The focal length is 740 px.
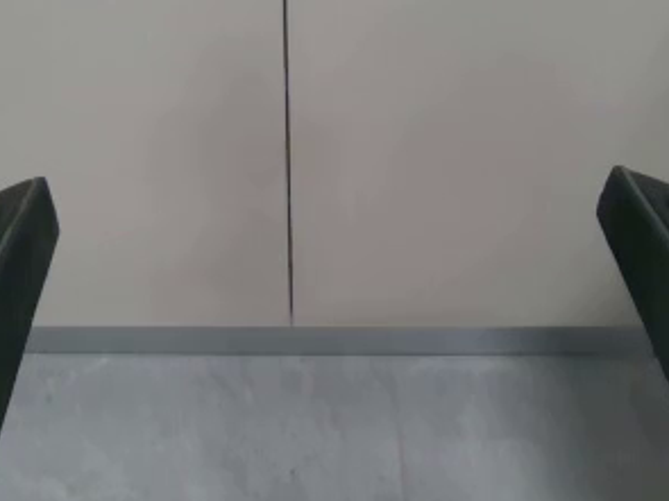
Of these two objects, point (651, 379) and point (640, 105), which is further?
point (651, 379)

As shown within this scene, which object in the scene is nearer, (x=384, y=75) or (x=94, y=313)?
(x=384, y=75)

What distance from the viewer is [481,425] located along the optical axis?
924 mm

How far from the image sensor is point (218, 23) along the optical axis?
600 millimetres

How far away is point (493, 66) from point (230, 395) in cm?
52.6

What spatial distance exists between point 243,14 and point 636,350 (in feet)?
2.263

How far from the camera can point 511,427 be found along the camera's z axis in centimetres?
92.3

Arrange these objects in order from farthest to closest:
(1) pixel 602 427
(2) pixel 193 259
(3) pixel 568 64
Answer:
(1) pixel 602 427 > (2) pixel 193 259 > (3) pixel 568 64

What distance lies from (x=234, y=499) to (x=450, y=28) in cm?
56.4

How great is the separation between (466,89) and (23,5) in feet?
1.243

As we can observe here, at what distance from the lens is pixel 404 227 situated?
0.767 meters

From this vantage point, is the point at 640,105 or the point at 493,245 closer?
the point at 640,105

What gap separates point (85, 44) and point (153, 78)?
6.3cm

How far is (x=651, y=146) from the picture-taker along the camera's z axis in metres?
0.703

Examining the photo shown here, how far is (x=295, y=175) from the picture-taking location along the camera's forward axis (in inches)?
28.14

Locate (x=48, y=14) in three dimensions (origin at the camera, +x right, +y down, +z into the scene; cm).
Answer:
(-23.5, -19.4, 58.6)

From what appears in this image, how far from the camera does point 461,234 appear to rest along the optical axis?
2.540 ft

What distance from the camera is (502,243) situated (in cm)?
78.6

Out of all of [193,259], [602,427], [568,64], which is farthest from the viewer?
[602,427]

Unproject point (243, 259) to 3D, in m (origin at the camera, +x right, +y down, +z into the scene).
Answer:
(-0.098, 0.010, 0.791)

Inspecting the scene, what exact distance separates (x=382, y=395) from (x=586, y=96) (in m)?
0.457

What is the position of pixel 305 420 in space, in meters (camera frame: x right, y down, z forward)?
(-0.038, 0.210, 0.921)

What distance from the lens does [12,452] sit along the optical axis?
868mm
